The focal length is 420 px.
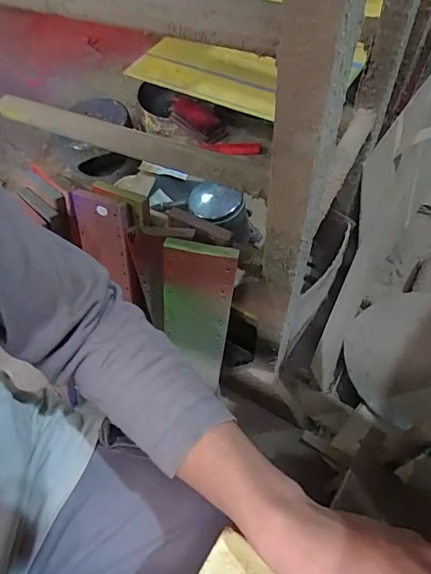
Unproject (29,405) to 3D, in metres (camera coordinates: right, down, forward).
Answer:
(-0.213, 0.134, 0.478)

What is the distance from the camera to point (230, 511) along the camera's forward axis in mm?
268

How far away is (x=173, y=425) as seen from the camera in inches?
11.75

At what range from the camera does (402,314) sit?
0.961m

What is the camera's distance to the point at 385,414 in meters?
0.853

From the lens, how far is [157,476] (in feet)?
1.440

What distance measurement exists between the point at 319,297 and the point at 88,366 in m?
0.568

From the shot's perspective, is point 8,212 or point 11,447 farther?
point 11,447

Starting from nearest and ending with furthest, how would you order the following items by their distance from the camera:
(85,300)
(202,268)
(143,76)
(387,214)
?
(85,300)
(202,268)
(143,76)
(387,214)

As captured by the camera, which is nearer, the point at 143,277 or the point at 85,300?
the point at 85,300

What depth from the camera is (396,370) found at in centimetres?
90.2

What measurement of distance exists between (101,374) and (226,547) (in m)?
0.149

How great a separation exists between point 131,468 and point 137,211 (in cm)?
31.9

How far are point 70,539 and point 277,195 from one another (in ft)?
1.273

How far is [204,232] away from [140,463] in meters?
0.272

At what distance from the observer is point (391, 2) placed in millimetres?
508

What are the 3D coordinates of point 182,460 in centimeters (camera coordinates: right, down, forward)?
(-2.3, 12.0, 29.7)

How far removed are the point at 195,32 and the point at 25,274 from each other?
218 millimetres

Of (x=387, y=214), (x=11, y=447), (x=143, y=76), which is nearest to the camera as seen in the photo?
(x=11, y=447)

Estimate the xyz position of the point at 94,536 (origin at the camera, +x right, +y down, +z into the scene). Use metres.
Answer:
(-0.118, 0.243, 0.417)

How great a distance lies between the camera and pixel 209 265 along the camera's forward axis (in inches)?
20.08

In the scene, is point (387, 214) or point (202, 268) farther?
point (387, 214)

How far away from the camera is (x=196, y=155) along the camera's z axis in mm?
436
